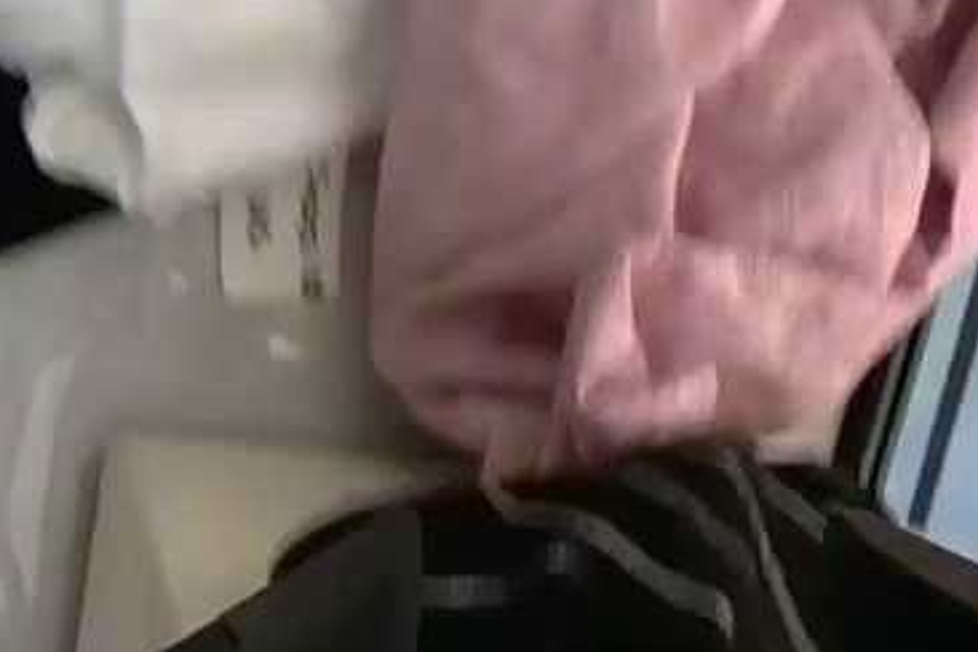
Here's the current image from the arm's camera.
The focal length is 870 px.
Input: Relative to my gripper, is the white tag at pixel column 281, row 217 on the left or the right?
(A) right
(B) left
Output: (B) left
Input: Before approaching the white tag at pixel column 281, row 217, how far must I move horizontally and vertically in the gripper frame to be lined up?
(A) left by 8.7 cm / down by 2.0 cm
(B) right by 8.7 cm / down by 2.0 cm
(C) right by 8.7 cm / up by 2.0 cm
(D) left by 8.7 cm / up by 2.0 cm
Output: (D) left by 8.7 cm / up by 2.0 cm
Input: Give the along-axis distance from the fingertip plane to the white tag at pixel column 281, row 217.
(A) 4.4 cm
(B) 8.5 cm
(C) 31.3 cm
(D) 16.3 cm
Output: (D) 16.3 cm
